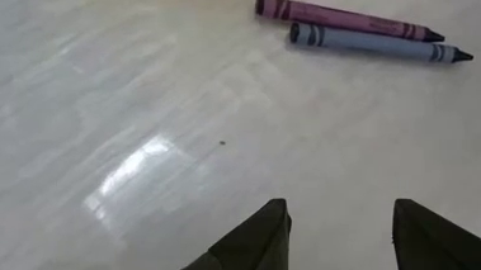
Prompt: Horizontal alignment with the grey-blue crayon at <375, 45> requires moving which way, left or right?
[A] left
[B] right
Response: B

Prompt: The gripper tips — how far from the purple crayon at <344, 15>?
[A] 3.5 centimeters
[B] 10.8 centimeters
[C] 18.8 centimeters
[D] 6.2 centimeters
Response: B

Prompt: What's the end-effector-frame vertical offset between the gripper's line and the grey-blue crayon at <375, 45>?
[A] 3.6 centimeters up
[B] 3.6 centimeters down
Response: A

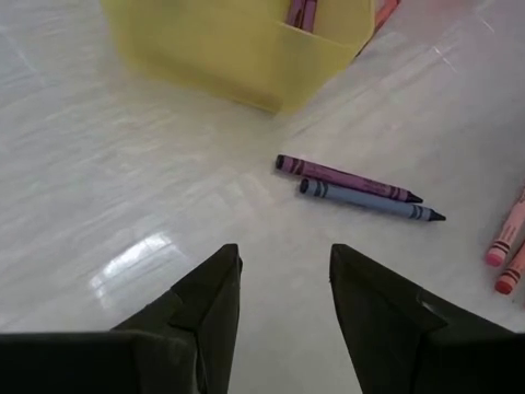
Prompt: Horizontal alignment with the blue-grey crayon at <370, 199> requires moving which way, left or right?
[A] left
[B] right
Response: B

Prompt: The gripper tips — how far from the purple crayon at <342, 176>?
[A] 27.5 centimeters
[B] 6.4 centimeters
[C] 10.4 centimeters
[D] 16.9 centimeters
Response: C

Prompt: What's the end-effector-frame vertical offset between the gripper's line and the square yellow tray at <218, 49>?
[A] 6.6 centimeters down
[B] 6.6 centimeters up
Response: B

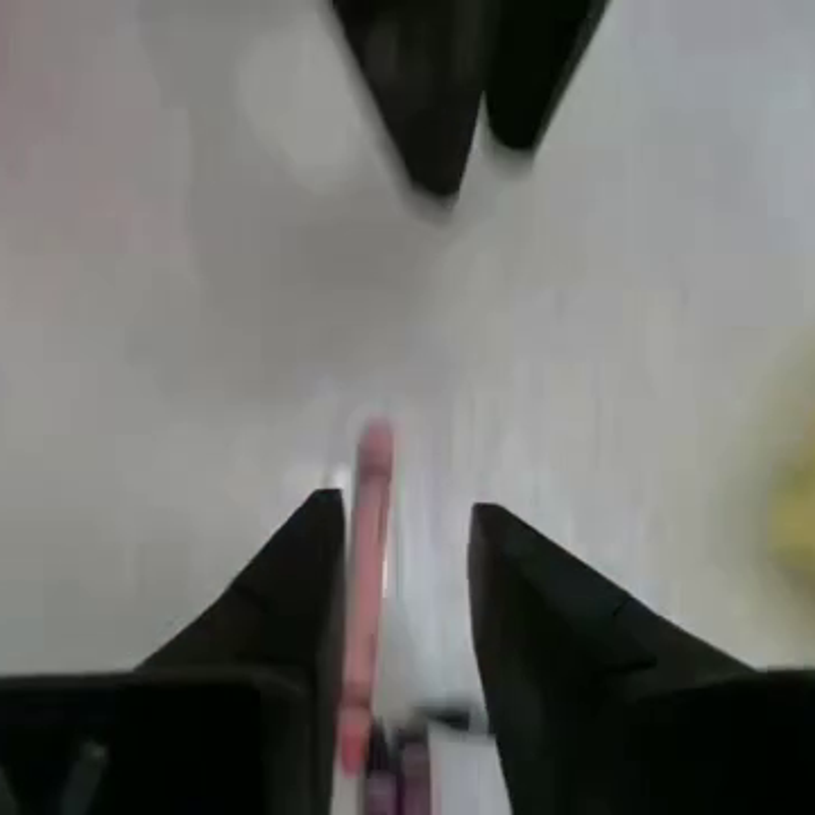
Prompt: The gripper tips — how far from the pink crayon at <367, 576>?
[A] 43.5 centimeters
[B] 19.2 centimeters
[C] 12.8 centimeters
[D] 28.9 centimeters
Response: C

